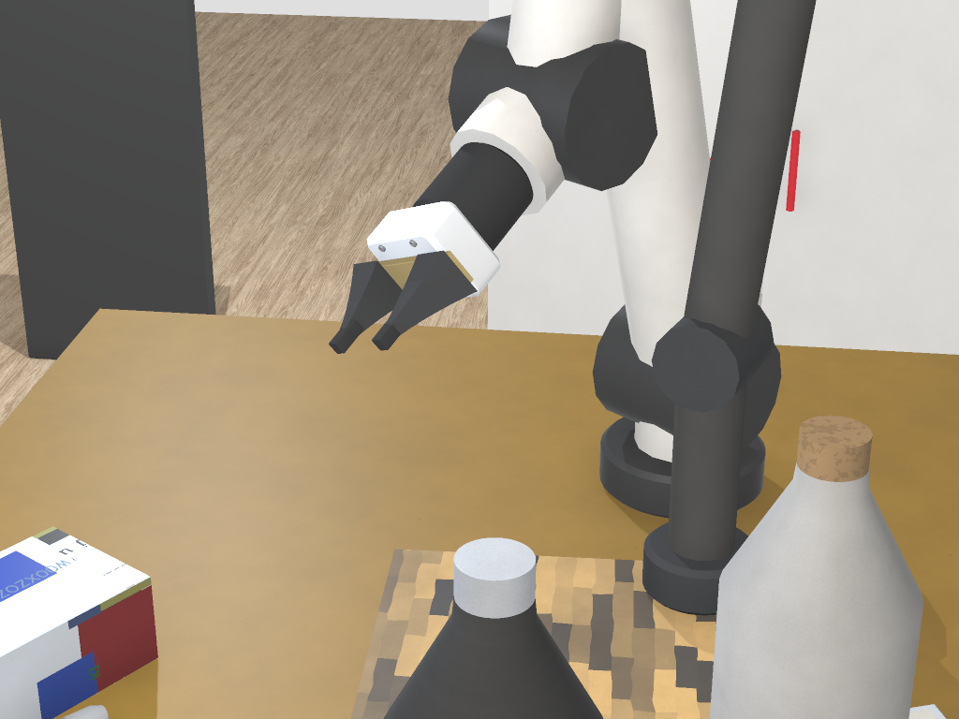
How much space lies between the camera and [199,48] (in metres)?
5.05

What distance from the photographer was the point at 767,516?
74.3 centimetres

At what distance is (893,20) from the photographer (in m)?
2.16

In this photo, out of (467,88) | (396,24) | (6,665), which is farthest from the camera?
(396,24)

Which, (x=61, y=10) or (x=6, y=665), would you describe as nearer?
(x=6, y=665)

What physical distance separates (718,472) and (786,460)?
247mm

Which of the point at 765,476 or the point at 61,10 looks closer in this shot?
the point at 765,476

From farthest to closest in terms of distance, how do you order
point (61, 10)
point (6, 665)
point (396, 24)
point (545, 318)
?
1. point (396, 24)
2. point (61, 10)
3. point (545, 318)
4. point (6, 665)

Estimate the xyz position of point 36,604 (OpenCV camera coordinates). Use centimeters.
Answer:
(-27.1, 15.0, 105.4)

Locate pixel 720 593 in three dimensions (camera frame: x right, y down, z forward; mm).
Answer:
(105, 102, 752)

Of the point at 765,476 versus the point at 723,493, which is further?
the point at 765,476

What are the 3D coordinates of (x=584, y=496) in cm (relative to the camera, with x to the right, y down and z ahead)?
(8.0, 10.4, 130.3)

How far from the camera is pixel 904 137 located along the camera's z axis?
2221 millimetres

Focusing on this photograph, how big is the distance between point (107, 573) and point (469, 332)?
56.6 centimetres

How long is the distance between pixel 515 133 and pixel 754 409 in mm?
325

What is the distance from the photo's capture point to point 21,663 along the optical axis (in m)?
1.02

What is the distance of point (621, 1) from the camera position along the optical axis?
1.07 m

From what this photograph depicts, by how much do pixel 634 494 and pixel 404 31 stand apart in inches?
162.24

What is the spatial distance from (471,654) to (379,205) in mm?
3227

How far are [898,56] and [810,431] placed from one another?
156.7 cm

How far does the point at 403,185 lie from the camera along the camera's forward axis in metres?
3.94

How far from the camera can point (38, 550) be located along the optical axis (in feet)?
3.65

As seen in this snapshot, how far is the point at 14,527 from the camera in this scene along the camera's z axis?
1261 mm
